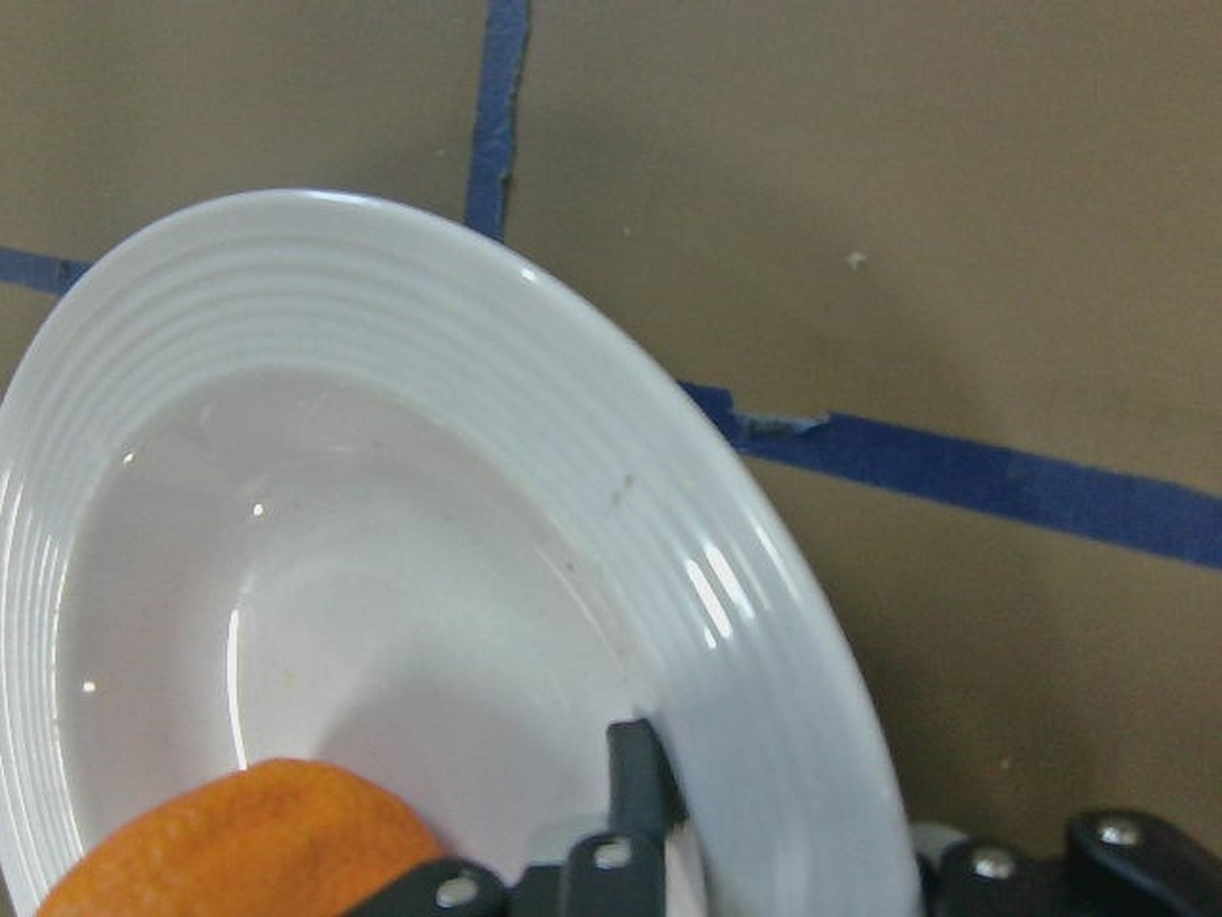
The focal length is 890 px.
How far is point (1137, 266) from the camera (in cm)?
11.8
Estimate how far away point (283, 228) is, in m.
0.143
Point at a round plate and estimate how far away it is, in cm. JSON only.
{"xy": [358, 501], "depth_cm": 17.3}
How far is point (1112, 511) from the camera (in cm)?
12.2
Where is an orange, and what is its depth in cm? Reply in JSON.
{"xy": [298, 839], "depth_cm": 15.6}
